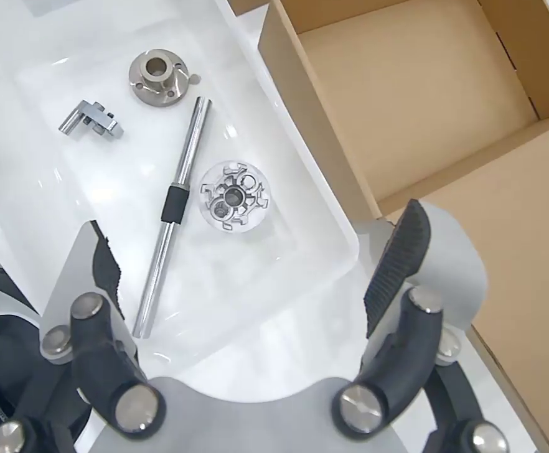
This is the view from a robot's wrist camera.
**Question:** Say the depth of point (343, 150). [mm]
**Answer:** It's roughly 234 millimetres from the lens.

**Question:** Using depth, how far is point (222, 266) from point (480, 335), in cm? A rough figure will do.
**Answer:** Straight line: 21 centimetres.

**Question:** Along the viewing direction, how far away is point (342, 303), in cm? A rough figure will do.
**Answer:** Estimated at 31 centimetres.

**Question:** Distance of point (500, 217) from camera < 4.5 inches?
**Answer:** no

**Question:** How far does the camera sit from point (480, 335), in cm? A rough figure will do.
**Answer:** That's 23 centimetres.

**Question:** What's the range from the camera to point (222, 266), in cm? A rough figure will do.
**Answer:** Roughly 28 centimetres.

